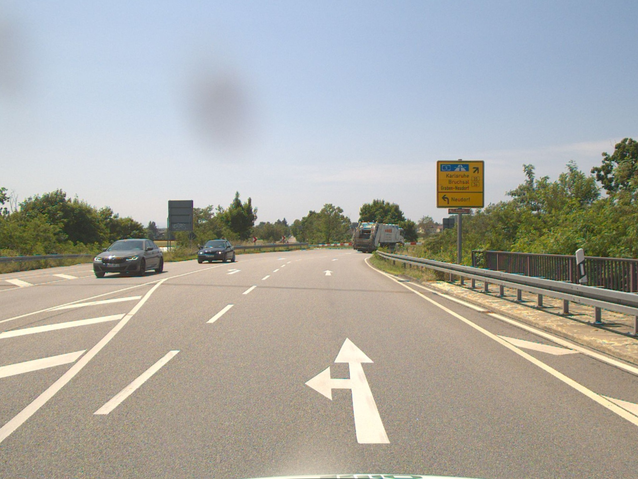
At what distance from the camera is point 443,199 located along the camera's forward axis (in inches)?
956

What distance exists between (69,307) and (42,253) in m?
29.5

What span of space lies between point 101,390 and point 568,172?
90.8ft

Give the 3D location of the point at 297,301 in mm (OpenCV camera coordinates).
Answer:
(-505, 1402, 15365)

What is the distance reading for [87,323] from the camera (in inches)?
443

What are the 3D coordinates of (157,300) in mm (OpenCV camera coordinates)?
(-3790, 1367, 15255)

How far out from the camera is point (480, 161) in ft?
79.4

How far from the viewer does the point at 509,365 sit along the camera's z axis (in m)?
7.77

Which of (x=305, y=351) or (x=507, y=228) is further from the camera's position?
(x=507, y=228)

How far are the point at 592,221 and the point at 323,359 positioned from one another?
1691 centimetres

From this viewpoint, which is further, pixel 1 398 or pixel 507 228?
pixel 507 228

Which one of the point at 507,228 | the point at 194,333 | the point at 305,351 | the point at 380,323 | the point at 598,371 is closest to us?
the point at 598,371

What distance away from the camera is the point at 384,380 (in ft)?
22.6

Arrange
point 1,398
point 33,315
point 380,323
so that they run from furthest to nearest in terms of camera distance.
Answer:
point 33,315
point 380,323
point 1,398

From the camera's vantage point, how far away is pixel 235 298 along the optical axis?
15.9 m

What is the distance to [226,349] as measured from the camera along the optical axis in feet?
28.7

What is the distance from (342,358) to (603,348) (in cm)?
377

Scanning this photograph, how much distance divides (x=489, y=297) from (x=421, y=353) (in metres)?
7.92

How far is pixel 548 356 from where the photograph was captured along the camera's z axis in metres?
8.34

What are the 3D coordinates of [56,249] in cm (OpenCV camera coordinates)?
(-2062, 74, 5125)

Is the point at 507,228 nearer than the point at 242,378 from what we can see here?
No

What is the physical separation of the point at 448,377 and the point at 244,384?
2.20 m

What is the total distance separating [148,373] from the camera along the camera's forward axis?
7.18 m
